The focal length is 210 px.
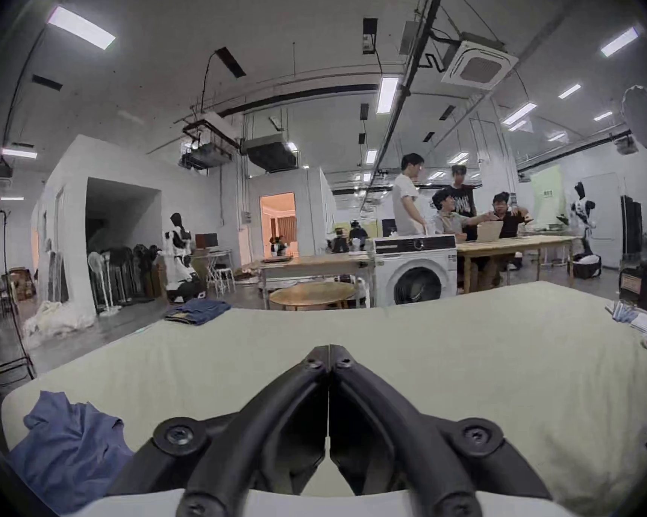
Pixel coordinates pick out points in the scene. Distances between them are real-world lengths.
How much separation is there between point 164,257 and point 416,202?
191.80 inches

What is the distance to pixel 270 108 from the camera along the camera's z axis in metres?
5.473

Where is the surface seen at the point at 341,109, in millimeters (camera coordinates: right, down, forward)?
(592, -4961, 5984)

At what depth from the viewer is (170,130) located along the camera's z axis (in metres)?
4.289

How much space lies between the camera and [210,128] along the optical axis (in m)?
3.731

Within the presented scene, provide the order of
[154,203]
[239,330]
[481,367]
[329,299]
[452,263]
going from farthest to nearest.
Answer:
[154,203] → [329,299] → [452,263] → [239,330] → [481,367]

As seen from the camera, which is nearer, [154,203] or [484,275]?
[484,275]

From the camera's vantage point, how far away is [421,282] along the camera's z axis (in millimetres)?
1355

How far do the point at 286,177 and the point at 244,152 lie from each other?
154.8cm

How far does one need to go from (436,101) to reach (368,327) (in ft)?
26.046

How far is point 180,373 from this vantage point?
41.1cm

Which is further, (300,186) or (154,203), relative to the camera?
(300,186)

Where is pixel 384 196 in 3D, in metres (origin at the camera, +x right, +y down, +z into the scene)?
(2.571, -2.614, 8.557)

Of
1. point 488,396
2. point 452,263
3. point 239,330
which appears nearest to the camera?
point 488,396

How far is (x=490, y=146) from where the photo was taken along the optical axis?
15.241 ft

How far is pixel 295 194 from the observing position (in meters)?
6.252

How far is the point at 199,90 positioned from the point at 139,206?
3.364 m

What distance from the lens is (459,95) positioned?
4.566m

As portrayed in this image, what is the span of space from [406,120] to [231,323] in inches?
347.14

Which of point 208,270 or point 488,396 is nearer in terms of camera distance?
point 488,396

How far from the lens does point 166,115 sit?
157.48 inches

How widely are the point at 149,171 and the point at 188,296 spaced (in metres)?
2.966

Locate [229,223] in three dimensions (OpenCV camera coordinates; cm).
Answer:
(-270.5, -100.9, 575.7)
